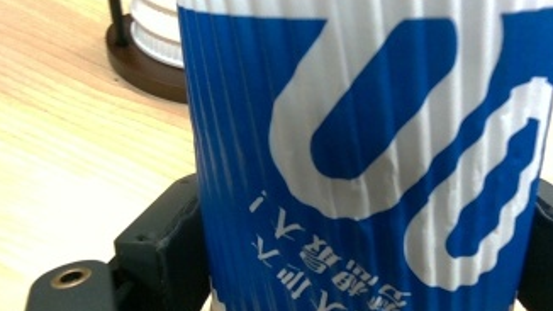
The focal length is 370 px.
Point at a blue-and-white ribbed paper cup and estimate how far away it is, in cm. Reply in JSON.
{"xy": [372, 73], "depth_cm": 4.3}
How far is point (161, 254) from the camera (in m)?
0.064
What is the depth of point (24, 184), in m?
0.151
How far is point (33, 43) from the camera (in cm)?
21.8
